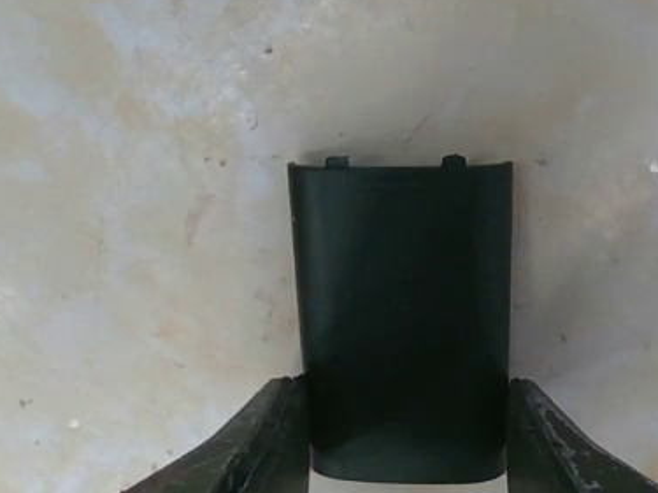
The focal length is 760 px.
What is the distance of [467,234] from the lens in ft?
0.41

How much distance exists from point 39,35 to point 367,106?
0.06 m

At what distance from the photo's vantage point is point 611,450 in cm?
15.2

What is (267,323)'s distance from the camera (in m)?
0.15

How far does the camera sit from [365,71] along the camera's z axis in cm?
13.4

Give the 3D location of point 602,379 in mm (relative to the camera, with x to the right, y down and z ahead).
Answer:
(55, 27, 146)

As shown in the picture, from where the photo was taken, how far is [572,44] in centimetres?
12.6

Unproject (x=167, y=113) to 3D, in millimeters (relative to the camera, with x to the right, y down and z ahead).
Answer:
(-28, -24, 143)

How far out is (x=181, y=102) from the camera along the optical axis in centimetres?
14.2

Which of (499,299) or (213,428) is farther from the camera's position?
(213,428)

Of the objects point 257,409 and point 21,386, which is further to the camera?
point 21,386

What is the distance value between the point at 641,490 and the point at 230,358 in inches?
3.66

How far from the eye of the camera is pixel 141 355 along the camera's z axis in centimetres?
16.2

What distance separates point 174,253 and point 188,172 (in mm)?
17

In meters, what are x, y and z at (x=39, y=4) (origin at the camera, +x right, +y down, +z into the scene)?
(-0.049, -0.041, 0.140)

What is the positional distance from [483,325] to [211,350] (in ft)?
0.19

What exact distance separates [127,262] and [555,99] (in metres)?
0.09

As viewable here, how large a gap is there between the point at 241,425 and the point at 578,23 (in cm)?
8.5

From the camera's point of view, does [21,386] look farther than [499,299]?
Yes

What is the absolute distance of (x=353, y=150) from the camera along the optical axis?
0.14m

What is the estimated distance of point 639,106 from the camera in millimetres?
127
